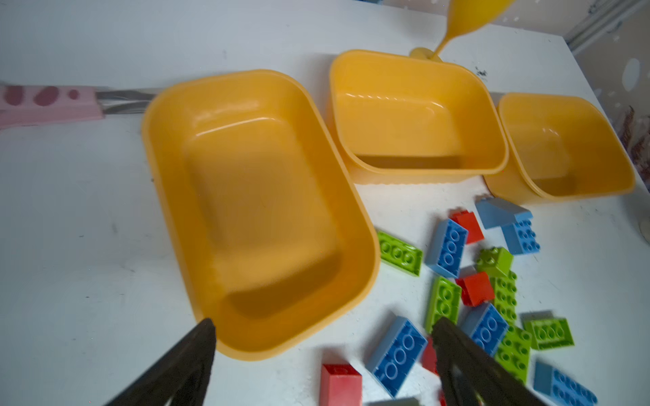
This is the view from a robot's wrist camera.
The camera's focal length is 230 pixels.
**Which direction in the picture, right or left, would the green brick @ (400, 254) travel if it were pushed directly away from the gripper?**
right

**Gripper's trailing side when heading for the green brick @ (400, 254), camera view: right or left?**
left

**When the gripper slides sideways to push the blue lego @ (484, 324), which side of the gripper trails, left or right, from the camera's view?**
left

